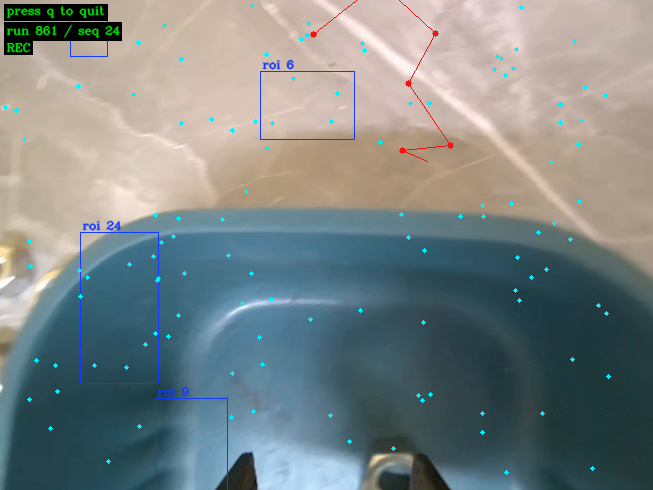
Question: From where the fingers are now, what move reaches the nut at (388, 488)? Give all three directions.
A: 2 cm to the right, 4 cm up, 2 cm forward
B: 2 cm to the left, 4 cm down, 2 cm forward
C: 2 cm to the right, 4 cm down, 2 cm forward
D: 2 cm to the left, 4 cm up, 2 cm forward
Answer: C

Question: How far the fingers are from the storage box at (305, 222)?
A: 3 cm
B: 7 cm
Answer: B

